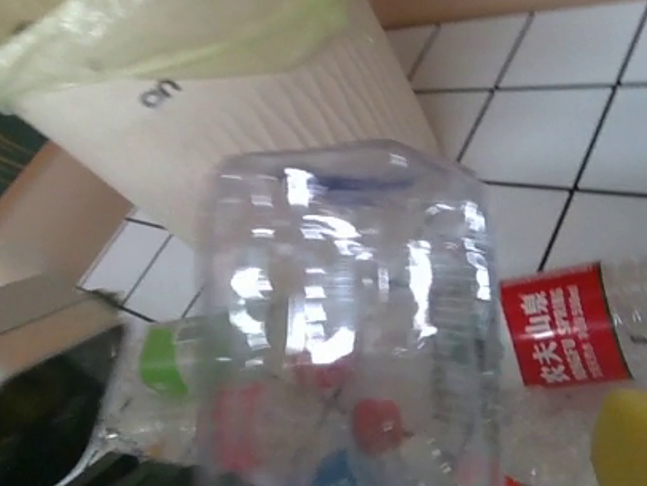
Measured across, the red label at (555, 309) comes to 4.8 centimetres.
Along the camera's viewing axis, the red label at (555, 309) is 32.1 centimetres out.
